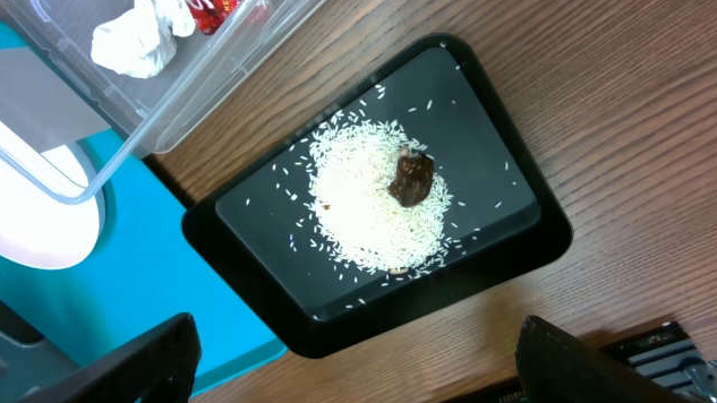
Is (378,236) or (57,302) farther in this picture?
(57,302)

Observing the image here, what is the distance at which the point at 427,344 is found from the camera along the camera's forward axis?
0.39m

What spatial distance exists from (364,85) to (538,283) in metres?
0.23

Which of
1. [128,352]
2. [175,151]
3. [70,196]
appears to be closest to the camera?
[128,352]

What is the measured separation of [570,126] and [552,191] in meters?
0.05

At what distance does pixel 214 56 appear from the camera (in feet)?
0.63

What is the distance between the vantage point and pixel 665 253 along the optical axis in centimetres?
29.9

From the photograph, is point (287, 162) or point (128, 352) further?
point (287, 162)

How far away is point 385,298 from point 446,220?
10.2cm

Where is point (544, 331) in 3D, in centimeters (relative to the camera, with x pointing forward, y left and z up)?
(8.3, -4.2, -2.9)

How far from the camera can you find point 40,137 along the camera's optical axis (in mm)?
247

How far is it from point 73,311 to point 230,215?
0.915 ft

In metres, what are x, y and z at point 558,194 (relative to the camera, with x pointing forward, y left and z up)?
(0.292, -0.160, 0.006)

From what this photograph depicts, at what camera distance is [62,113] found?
269 mm

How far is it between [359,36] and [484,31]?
0.284 ft

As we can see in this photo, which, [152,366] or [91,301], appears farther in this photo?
[91,301]

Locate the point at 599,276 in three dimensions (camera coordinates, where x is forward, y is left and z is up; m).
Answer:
(0.317, -0.209, -0.065)

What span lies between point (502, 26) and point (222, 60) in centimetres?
20.2

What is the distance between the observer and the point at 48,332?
462 millimetres

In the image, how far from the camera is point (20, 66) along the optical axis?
0.26 m

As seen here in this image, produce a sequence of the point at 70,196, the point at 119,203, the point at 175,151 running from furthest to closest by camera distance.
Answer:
the point at 119,203 → the point at 175,151 → the point at 70,196

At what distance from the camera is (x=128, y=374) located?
0.07 meters

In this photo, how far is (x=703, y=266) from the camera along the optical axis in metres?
0.30
